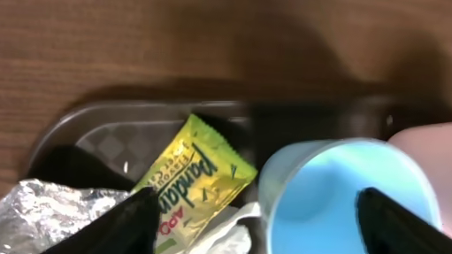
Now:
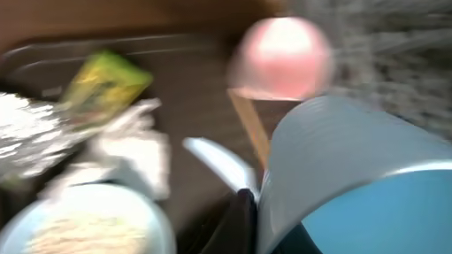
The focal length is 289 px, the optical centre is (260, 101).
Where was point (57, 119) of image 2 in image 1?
hidden
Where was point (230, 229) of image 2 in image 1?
on the gripper
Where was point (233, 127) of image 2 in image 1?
hidden
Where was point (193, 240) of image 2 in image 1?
out of view
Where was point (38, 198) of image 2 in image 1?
out of view
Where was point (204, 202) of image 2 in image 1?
out of view
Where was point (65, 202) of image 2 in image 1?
out of view
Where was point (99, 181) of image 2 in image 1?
out of view
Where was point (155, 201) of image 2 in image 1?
out of view
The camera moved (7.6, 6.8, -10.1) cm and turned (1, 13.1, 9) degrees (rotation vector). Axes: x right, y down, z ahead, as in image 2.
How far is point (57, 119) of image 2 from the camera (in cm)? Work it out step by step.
Same point in image 1: hidden, so can't triangulate
Depth by eye ~ 23.9 cm
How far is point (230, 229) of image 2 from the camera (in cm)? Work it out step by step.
Same point in image 1: it moves with the camera, so can't triangulate
Depth by eye ~ 6.5 cm
